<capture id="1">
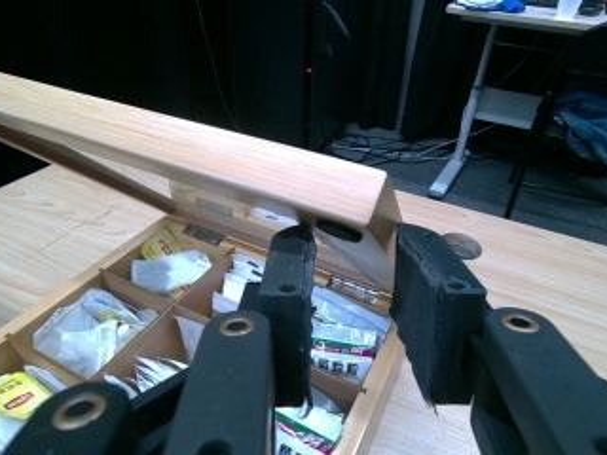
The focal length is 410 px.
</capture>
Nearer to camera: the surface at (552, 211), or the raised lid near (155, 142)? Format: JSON {"answer": "raised lid near (155, 142)"}
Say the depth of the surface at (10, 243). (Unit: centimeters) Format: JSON {"answer_cm": 44}
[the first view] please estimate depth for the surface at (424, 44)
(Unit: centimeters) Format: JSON {"answer_cm": 208}
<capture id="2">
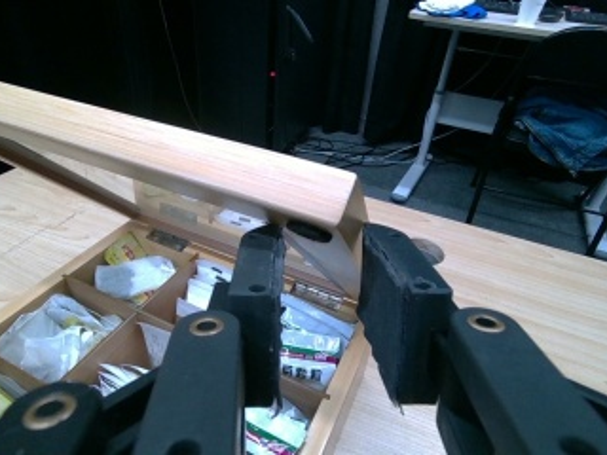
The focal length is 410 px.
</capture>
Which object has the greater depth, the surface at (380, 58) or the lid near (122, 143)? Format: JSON {"answer": "surface at (380, 58)"}
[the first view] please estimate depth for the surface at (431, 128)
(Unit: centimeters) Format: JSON {"answer_cm": 233}
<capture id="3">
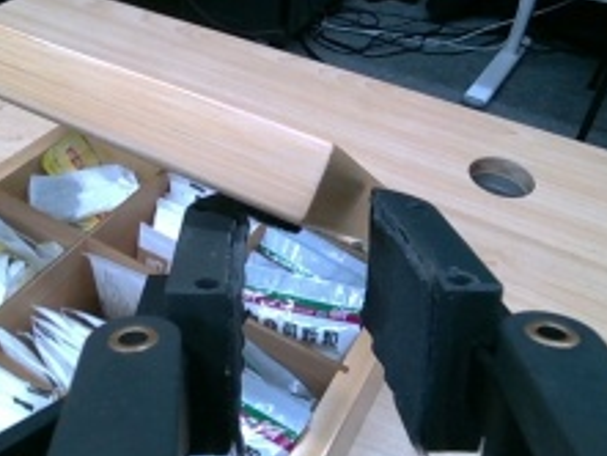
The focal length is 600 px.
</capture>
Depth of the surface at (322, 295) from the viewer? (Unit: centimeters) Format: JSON {"answer_cm": 27}
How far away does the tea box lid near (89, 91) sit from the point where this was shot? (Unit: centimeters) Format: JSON {"answer_cm": 9}
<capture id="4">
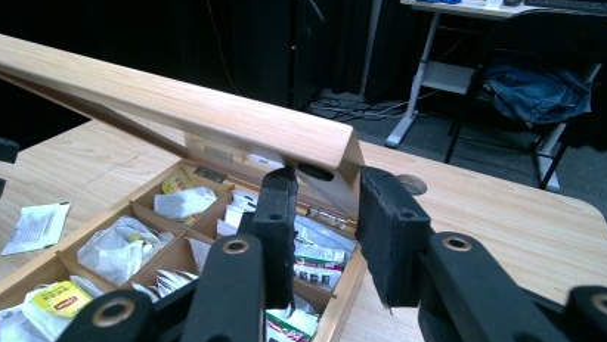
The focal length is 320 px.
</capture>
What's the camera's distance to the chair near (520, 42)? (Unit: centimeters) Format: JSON {"answer_cm": 126}
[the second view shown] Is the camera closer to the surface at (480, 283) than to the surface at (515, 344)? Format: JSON {"answer": false}
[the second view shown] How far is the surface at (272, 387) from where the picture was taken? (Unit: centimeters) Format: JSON {"answer_cm": 8}
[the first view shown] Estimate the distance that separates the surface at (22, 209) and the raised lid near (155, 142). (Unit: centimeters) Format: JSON {"answer_cm": 49}
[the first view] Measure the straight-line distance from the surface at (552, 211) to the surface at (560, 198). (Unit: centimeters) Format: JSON {"answer_cm": 14}
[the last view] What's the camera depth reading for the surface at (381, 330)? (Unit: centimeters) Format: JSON {"answer_cm": 29}
